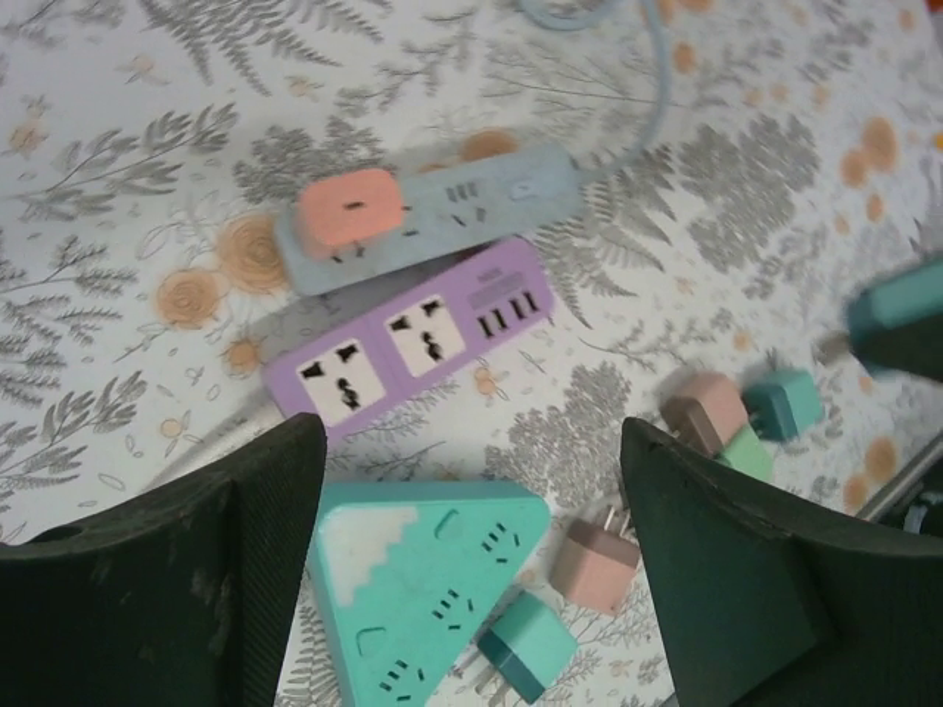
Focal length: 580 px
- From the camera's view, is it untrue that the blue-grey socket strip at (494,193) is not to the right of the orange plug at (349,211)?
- yes
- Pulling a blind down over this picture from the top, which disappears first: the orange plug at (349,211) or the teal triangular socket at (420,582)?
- the orange plug
